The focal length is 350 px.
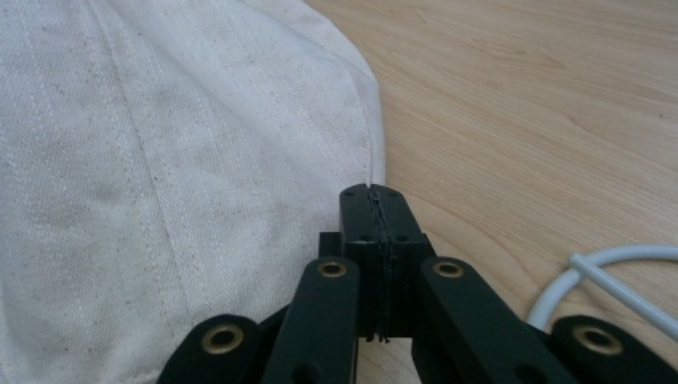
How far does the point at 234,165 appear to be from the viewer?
0.153m

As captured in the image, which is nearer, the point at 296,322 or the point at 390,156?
the point at 296,322

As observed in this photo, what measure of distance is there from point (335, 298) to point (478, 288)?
1.07 inches

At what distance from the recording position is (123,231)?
12.5 centimetres

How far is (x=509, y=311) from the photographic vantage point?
0.059 meters

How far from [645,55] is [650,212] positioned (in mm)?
141

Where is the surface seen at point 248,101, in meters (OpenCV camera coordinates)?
(-0.046, -0.047, 0.180)

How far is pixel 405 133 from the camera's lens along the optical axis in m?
0.182

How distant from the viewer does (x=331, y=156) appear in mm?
162

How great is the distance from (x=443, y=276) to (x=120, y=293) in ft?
0.310

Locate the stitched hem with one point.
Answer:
[160,160]

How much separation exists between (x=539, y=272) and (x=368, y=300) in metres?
0.088

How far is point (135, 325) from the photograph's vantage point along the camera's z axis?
96 mm

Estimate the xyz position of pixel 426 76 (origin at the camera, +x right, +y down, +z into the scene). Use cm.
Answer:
(5.4, -7.2, 21.5)

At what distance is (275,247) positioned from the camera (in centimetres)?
12.3

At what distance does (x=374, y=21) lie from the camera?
0.849ft

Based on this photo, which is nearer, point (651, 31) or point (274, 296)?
point (274, 296)

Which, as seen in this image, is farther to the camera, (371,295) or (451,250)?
(451,250)
